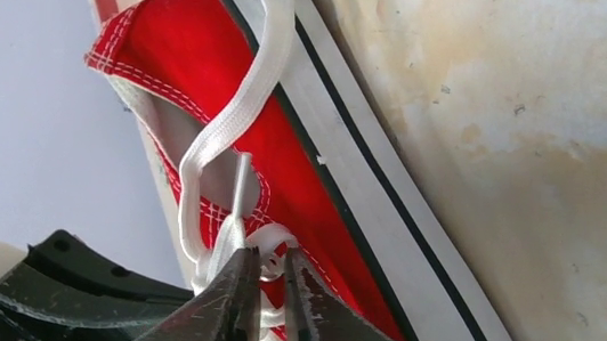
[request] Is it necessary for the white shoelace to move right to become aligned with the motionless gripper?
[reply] Yes.
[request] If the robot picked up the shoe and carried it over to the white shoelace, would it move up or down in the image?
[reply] Down.
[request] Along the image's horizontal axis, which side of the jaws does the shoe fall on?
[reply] Left.
